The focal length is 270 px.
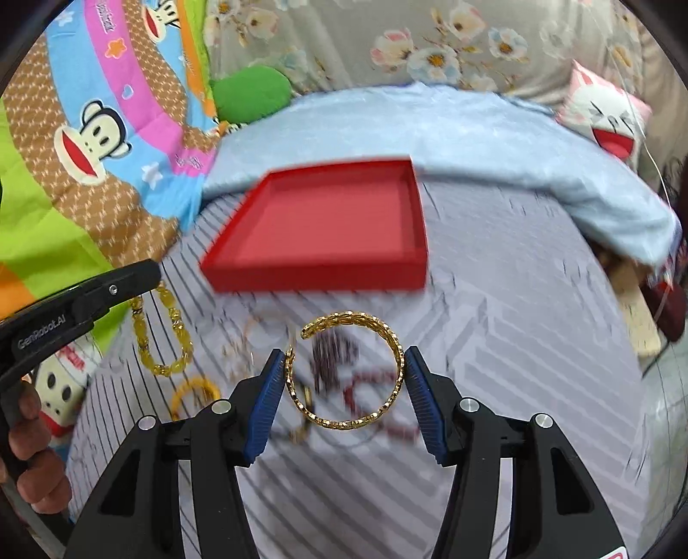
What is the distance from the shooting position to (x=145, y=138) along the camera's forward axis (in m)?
0.419

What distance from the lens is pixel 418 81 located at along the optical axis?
2.760 feet

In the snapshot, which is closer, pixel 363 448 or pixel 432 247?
pixel 363 448

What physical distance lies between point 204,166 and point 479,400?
2.212 feet

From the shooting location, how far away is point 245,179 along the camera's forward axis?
1.504ft

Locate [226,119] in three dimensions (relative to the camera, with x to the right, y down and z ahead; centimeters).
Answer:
(-45.4, -65.3, 79.6)

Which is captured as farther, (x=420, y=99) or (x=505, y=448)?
(x=420, y=99)

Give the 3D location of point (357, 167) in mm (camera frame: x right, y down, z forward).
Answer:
(19, -198, 400)

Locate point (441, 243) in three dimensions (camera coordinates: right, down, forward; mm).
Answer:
(115, -56, 302)

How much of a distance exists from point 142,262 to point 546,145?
0.767m

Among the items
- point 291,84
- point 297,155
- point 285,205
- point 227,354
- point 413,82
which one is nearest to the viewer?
point 227,354

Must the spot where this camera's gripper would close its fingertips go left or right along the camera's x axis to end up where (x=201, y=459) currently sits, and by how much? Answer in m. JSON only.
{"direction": "left", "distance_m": 0.038}

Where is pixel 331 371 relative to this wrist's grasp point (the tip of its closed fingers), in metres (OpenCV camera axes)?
(-0.013, 0.033, 0.089)

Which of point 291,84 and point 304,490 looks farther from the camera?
point 291,84

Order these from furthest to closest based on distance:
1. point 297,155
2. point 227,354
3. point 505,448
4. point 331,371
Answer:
point 297,155 > point 227,354 > point 331,371 > point 505,448

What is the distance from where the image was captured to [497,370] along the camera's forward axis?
19.2cm

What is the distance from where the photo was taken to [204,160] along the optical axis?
22.24 inches

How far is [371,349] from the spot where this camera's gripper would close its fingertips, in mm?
103

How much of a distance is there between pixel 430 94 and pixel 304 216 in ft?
2.756

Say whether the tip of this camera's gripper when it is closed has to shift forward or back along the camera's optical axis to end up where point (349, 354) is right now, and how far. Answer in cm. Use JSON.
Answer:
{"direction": "forward", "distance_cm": 9.9}

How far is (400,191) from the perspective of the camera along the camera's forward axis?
0.391 m

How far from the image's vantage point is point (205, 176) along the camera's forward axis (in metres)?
0.497

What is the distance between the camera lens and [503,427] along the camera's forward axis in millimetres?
67

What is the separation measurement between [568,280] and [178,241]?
0.599 m

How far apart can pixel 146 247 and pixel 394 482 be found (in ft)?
1.691

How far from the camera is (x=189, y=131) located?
0.586m

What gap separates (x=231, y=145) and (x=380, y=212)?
569mm
